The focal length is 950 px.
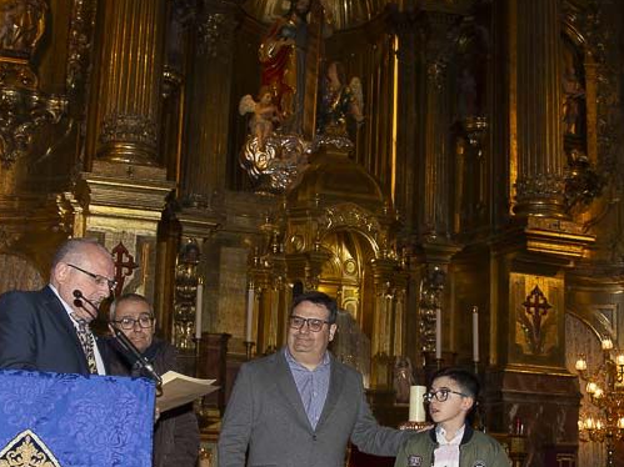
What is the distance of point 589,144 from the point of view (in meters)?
13.0

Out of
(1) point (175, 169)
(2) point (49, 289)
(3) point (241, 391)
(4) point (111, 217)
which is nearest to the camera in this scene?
(2) point (49, 289)

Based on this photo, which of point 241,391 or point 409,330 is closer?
point 241,391

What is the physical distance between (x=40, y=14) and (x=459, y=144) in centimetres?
541

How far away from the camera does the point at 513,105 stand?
1185 cm

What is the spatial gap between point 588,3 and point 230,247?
20.5 feet

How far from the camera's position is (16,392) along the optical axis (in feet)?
8.25

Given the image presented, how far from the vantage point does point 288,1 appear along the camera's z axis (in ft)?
42.0

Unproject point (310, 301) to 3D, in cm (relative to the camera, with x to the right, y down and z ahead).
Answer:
(-1, 27, 377)

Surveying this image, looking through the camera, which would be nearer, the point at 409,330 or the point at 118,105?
the point at 118,105

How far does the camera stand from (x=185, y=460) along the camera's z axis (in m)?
4.04

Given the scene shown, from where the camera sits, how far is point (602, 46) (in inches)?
529

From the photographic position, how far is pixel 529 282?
11274 millimetres

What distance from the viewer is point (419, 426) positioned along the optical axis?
12.5 feet

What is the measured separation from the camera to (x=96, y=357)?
3186 mm

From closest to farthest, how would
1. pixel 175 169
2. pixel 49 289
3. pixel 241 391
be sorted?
pixel 49 289 → pixel 241 391 → pixel 175 169

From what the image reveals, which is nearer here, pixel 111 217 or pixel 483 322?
pixel 111 217

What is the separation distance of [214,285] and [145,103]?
7.70ft

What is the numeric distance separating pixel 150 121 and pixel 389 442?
21.3 feet

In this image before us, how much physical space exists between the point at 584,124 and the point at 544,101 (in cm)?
149

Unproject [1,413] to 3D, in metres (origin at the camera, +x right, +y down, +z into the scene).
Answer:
(-0.83, 0.48, 2.49)

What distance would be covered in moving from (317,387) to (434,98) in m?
9.43

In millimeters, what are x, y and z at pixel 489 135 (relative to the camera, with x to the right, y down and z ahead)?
(2248, -1223, 12236)
